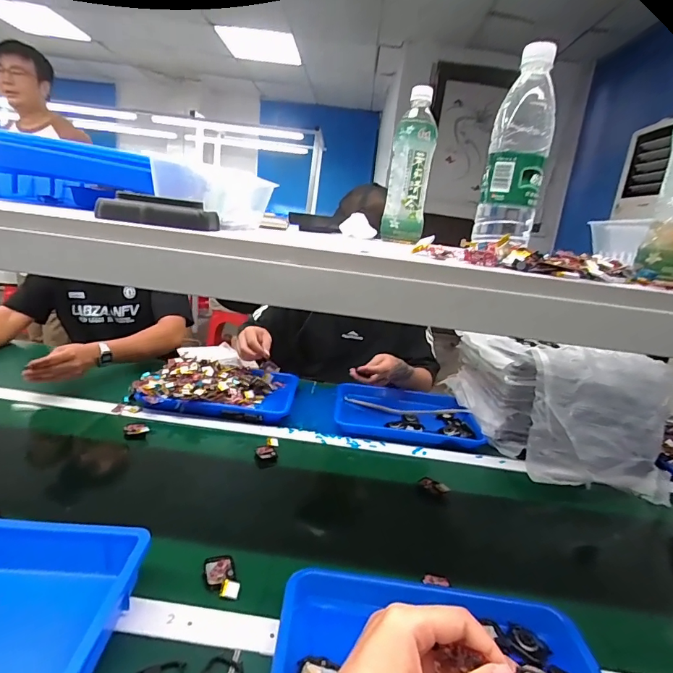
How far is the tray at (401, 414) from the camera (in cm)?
96.3
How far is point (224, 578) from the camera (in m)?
0.511
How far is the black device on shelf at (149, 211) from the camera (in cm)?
41.4
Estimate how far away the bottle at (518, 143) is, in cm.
45.6
